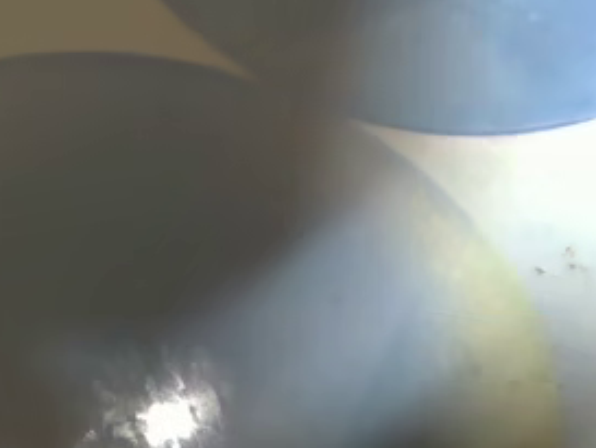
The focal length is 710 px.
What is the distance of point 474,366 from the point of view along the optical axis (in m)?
0.074

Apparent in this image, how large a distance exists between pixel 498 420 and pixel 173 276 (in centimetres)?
3.9

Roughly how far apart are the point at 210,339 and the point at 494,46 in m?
0.039

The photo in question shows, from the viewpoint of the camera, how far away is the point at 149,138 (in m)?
0.066

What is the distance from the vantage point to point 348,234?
69 mm

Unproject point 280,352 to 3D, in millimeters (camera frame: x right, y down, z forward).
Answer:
(-2, 14, 74)

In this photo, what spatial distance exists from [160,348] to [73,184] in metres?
0.019

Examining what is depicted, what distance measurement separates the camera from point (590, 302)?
7.2 centimetres

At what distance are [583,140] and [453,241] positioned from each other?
0.015 metres

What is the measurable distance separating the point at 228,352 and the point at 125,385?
12 millimetres

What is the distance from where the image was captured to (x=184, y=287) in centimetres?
7.1

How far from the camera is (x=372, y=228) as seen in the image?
69 millimetres

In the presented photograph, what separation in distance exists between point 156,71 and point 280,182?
0.015 metres

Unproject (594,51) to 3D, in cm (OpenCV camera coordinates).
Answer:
(2.5, -1.5, 6.3)

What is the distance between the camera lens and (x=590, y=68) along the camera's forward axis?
6.3 centimetres

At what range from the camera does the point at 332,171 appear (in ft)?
0.219

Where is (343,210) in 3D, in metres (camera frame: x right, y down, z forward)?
(0.004, -0.001, 0.068)

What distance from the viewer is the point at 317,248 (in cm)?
6.9
